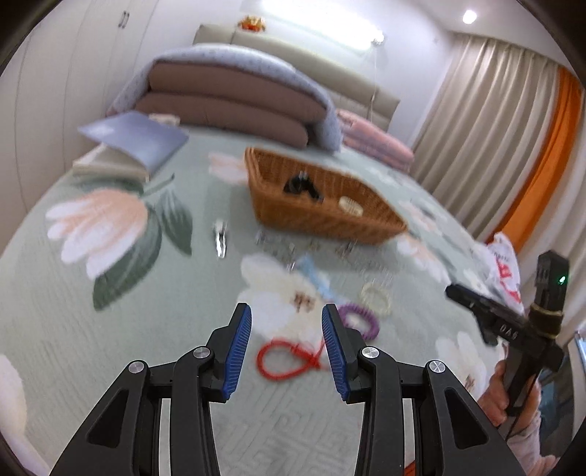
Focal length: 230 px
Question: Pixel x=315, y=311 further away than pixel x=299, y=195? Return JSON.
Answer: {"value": false}

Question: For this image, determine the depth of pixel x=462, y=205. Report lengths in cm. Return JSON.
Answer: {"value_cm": 148.9}

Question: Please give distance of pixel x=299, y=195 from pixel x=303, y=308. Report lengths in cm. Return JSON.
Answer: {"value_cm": 20.9}

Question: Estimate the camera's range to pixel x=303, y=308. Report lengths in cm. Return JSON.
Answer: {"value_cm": 23.4}

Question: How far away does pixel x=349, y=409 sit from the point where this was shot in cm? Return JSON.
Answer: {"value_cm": 16.2}

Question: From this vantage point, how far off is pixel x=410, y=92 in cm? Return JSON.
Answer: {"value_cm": 168.2}

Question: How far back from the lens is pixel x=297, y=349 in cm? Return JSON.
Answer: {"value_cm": 19.1}

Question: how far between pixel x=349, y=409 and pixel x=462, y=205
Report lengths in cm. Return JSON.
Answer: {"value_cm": 202.6}

